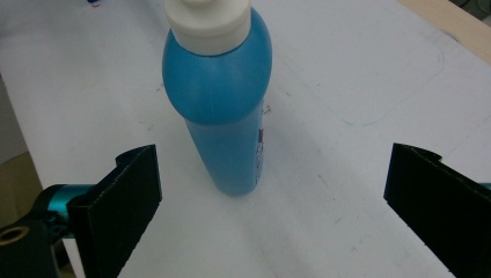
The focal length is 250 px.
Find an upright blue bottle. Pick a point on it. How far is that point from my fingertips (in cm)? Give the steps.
Where the fingertips would meet: pixel (264, 153), depth ~ 11.2 cm
Upright blue bottle: pixel (224, 109), depth ~ 10.7 cm
Ahead = object depth - fingertip depth = 10.7 - 11.2 = -0.5 cm
Right of the fingertips ~ -1.8 cm
Down from the fingertips ~ -1.9 cm
Straight-line distance = sqrt(ahead**2 + right**2 + down**2) = sqrt((-0.5)**2 + (-1.8)**2 + (-1.9)**2) = 2.7 cm
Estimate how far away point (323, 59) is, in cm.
31.8
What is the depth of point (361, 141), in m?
0.270
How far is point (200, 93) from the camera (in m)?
0.104
